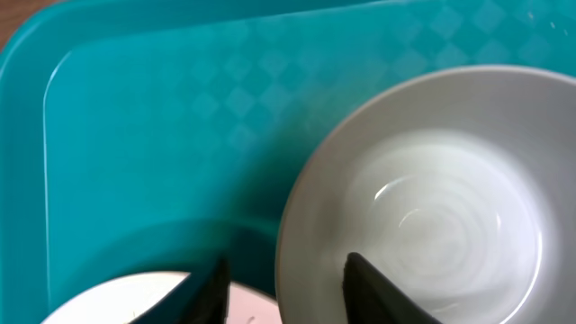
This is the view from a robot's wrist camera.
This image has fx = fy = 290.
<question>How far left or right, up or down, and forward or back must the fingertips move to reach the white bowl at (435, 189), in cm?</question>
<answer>Go 7cm right, 1cm up and 4cm forward.</answer>
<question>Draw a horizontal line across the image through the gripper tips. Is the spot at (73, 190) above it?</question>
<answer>Yes.</answer>
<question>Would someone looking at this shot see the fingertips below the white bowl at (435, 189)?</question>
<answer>Yes.</answer>
